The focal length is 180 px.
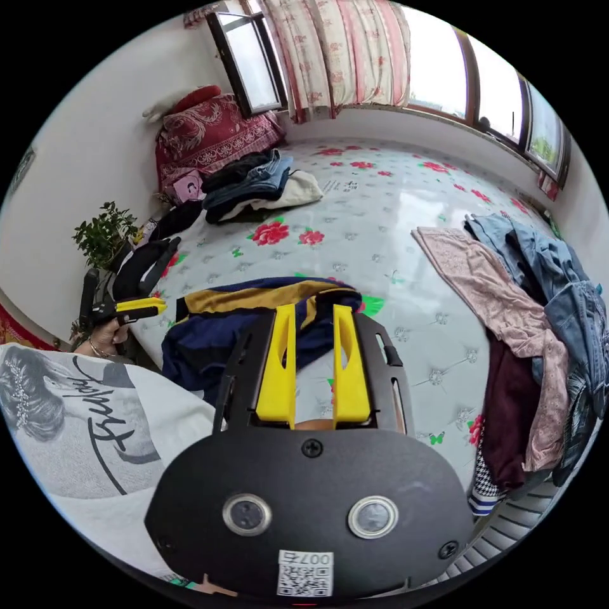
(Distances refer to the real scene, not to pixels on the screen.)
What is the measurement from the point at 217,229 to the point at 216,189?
0.628 ft

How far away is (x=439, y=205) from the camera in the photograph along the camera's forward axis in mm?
590

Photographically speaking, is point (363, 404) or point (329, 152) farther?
point (329, 152)

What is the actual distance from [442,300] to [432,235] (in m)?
0.27

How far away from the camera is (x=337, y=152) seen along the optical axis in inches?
41.80

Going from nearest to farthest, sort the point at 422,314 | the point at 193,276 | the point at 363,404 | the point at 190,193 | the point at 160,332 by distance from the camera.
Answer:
the point at 363,404 → the point at 422,314 → the point at 160,332 → the point at 193,276 → the point at 190,193

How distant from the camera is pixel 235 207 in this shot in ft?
2.21

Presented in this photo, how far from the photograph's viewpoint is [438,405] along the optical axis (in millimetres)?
284

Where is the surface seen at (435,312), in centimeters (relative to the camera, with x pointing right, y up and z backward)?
(33.2, -0.3, -38.2)

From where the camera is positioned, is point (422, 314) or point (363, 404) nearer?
point (363, 404)

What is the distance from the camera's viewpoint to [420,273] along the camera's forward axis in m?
0.44

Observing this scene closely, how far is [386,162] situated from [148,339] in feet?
5.38

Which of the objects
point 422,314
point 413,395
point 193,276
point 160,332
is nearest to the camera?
point 413,395

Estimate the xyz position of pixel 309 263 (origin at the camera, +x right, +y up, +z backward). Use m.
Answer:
(0.014, 0.144, -0.523)

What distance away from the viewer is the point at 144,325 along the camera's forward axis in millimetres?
544

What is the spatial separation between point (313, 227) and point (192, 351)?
0.56m

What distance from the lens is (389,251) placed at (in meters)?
0.50

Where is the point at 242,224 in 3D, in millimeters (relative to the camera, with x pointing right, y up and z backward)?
(-282, 385, -712)

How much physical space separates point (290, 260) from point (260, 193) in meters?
0.35

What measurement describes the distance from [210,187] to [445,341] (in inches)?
38.95

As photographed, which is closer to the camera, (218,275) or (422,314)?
(422,314)

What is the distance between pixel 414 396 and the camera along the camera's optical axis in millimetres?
306

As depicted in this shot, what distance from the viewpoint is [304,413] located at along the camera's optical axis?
13.02 inches
